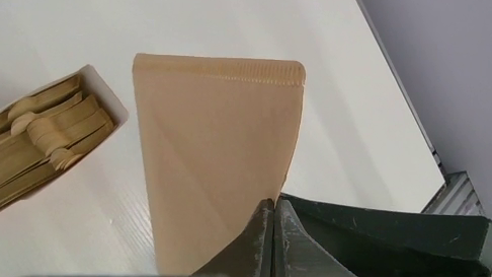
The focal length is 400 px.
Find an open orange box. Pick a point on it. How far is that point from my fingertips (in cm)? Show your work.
Where the fingertips would meet: at (273, 207), depth ≈ 14.9 cm
Open orange box: at (31, 142), depth ≈ 31.0 cm
Ahead = object depth - fingertip depth = 31.0 - 14.9 = 16.1 cm
Right of the fingertips ≈ -19.3 cm
Down from the fingertips ≈ -3.2 cm
Distance = √(ahead² + right² + down²) = √(16.1² + (-19.3)² + (-3.2)²) = 25.3 cm
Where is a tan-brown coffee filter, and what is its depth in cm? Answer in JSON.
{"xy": [217, 148], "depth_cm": 17.5}
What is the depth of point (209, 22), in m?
0.552
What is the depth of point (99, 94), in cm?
33.0
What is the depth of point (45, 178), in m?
0.314
